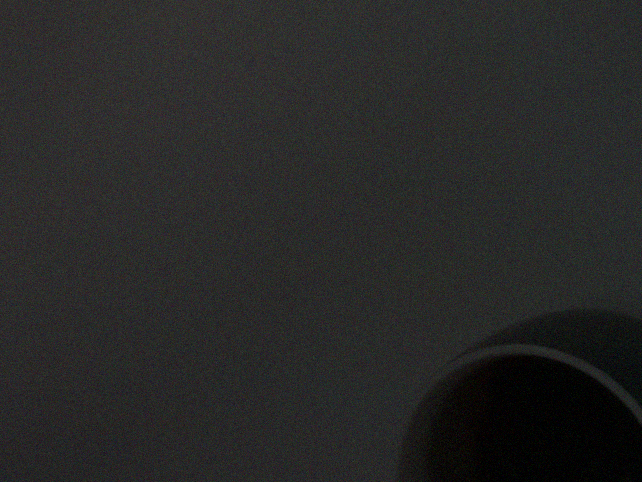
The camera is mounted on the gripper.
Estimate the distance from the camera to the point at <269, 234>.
~38.0cm
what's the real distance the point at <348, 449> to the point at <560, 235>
~12.3cm
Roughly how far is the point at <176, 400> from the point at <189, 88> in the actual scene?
~14.3cm
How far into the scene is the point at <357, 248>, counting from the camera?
~35.5cm
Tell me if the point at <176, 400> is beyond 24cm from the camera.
yes
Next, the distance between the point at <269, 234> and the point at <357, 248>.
~4.5cm
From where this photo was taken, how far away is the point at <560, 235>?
~31.0cm
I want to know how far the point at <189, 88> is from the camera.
~40.5cm
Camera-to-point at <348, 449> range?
~35.6cm
